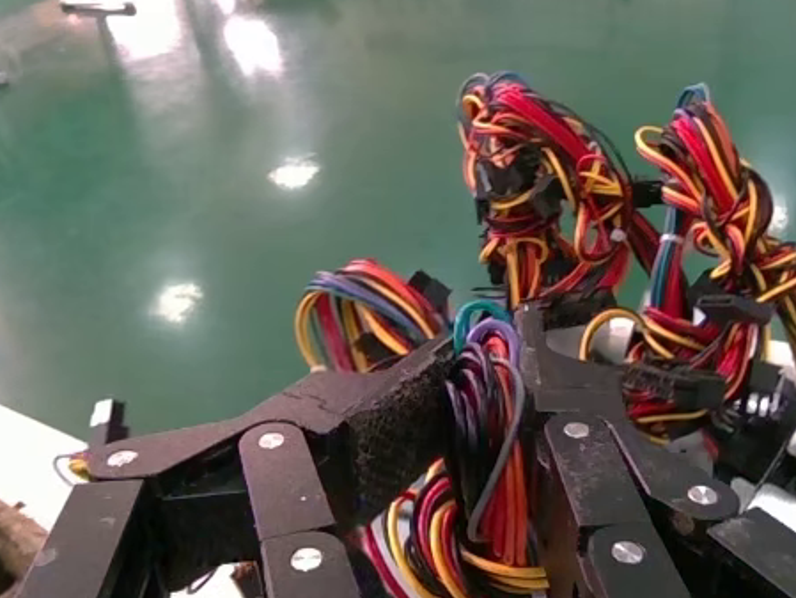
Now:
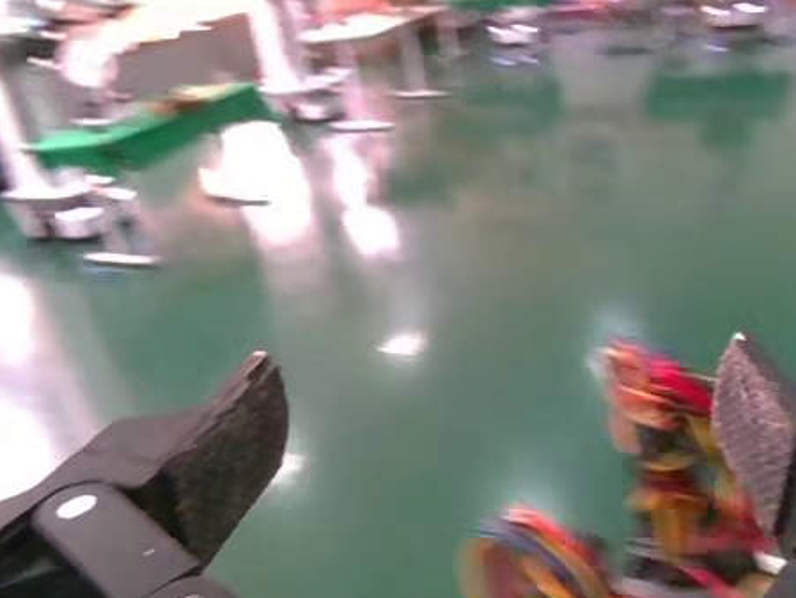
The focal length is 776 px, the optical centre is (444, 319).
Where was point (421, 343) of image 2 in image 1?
[312, 168]
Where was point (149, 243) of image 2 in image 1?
out of view
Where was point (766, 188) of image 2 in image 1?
out of view
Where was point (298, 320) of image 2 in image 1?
[174, 143]
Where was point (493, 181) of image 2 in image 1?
out of view
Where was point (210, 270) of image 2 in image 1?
[69, 89]
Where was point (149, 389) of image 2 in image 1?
[12, 220]
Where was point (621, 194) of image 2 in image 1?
[514, 4]
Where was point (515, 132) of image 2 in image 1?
out of view
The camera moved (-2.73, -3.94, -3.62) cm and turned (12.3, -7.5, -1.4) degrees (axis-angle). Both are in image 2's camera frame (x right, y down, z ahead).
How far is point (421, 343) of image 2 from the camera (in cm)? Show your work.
In image 1: (312, 168)
Lens distortion: small
Corrected for the turn = (312, 168) rotated by (-12.3, 7.5, 1.4) degrees = (418, 336)
Disparity in y = 336 - 343 = -7 px, too small to triangulate
Estimated depth ~ 264.0 cm
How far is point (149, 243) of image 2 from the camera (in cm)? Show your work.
In image 1: out of view, so can't triangulate
Estimated depth ~ 395.8 cm
